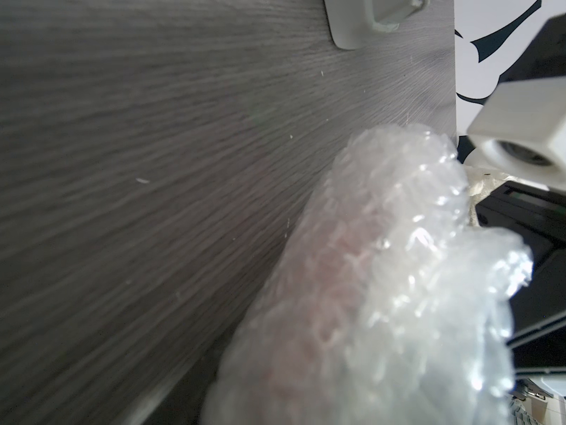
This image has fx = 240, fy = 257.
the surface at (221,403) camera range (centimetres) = 7.5
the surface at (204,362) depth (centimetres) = 8.8
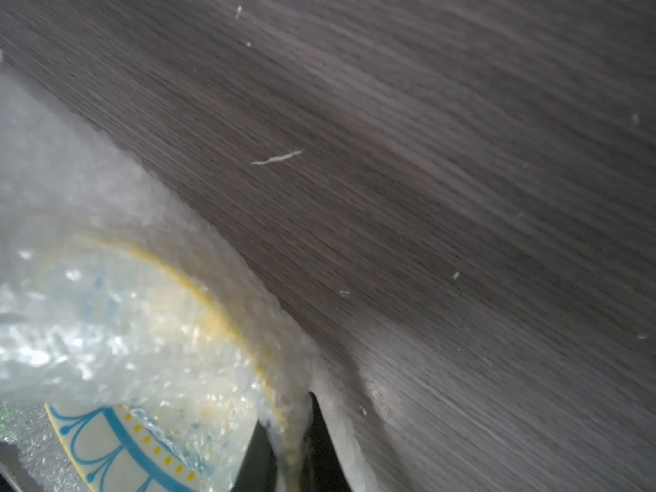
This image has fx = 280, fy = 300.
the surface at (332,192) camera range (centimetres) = 11.1
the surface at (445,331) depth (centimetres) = 11.3
